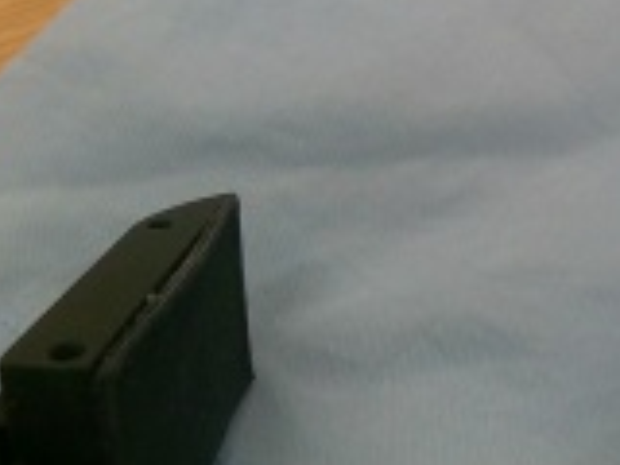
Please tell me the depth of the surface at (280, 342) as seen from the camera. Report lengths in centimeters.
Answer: 10.9 centimeters
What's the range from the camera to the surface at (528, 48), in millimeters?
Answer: 124 millimeters
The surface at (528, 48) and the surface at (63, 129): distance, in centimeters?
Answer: 7.0 centimeters
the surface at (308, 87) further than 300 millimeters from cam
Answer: nope
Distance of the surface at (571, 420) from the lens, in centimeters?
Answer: 9.8 centimeters
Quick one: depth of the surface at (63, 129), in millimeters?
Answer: 130 millimeters
